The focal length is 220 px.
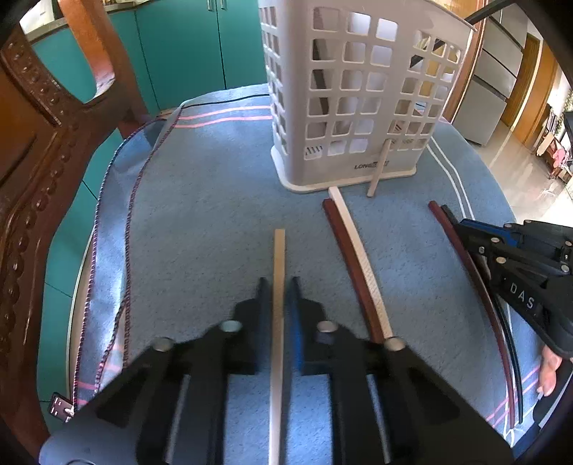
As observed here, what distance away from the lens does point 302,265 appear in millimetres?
129

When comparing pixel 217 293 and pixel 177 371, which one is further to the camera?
pixel 217 293

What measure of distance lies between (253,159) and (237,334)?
0.140 m

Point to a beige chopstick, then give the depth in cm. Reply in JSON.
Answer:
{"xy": [278, 265], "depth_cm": 12.8}

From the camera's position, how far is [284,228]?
14.3 cm

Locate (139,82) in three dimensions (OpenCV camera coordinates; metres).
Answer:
(-0.687, -0.743, 0.750)

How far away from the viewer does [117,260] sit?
0.417ft

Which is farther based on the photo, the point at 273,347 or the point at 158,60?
the point at 158,60

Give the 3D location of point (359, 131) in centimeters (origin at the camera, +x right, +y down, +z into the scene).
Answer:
(5.3, -6.4, 12.5)

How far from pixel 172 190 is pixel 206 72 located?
3.669 feet

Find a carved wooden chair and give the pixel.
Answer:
(39, 150)

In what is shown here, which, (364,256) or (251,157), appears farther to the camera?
(251,157)

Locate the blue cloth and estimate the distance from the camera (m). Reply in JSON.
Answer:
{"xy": [201, 215], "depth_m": 0.144}

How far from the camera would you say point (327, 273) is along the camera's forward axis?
0.127 meters

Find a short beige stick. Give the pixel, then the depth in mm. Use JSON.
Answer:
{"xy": [379, 168], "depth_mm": 152}

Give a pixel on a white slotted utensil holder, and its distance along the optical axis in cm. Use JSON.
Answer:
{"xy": [362, 93], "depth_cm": 9.9}

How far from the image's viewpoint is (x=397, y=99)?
0.104m

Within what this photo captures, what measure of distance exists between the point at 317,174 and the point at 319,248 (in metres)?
0.054

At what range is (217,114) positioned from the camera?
20.2cm

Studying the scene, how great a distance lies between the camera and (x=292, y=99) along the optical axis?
3.97 inches

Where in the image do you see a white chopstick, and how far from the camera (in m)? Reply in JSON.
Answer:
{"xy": [360, 258], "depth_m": 0.127}

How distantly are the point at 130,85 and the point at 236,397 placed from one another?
0.910ft

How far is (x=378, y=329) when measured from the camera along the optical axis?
105 millimetres
